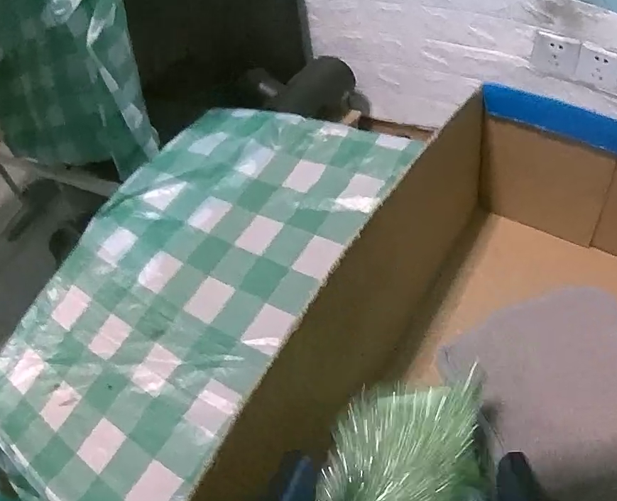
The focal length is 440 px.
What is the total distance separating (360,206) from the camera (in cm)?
35.5

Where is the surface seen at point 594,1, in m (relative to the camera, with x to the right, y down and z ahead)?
(0.432, -0.459, 0.535)

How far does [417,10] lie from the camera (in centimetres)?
75.8

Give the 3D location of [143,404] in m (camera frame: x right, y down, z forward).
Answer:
(-0.121, 0.100, 0.279)

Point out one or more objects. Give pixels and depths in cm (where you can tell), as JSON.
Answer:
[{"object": "green-and-white checked tablecloth", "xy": [177, 296], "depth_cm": 33.7}, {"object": "glittery green cloth", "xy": [397, 494]}]

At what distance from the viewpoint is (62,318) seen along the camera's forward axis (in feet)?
1.112

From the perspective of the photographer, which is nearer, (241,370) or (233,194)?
(241,370)

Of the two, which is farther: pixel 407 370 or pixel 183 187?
pixel 183 187

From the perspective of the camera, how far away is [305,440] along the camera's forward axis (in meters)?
0.182

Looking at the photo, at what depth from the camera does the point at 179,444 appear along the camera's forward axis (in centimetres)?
25.6

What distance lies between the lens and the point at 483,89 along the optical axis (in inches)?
9.79

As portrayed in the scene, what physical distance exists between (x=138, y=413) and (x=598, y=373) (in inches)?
11.21

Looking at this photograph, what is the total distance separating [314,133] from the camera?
16.41 inches

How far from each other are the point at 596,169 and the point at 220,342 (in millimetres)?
280

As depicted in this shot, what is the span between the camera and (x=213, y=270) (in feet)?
1.141

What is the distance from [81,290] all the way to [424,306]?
0.957 ft

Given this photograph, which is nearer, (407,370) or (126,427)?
(407,370)
